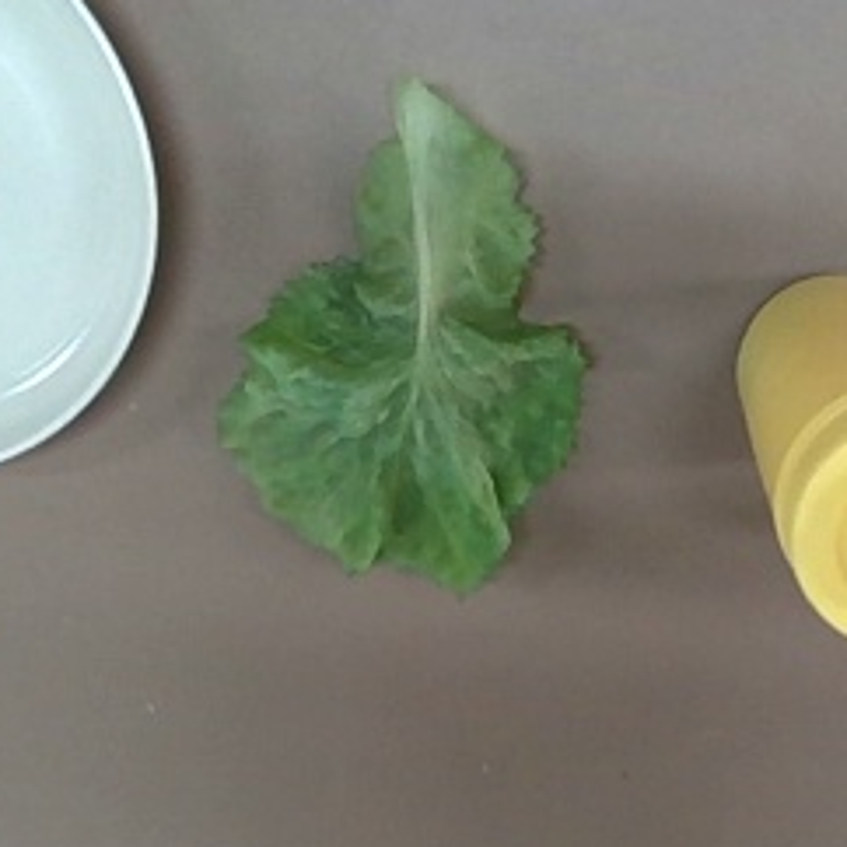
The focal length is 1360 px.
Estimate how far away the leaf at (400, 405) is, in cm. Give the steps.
Physical size ≈ 14.0 cm
Endpoints: (316, 540), (524, 208)
Size in the image = √((524 − 316)² + (540 − 208)²) = 392 px
Distance = focal length × physical size ÷ size in the image = 1360 × 14.0 ÷ 392 = 48.6 cm
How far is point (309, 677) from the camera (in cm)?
52.0
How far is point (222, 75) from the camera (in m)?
0.443
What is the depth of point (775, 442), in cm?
36.8
